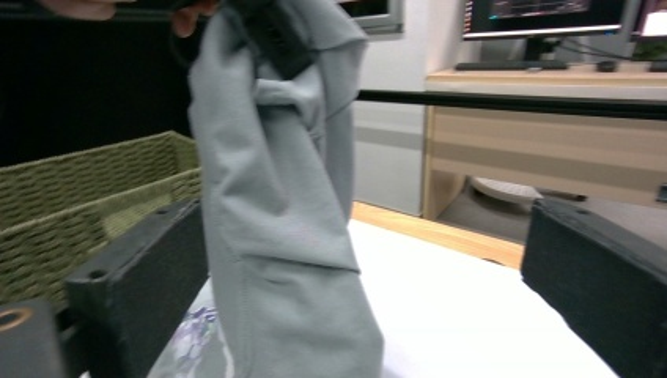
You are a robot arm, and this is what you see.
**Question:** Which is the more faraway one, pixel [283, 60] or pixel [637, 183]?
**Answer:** pixel [637, 183]

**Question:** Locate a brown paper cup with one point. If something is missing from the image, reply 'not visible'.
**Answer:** not visible

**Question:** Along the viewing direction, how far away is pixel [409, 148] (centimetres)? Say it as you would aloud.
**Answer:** one hundred fifty-three centimetres

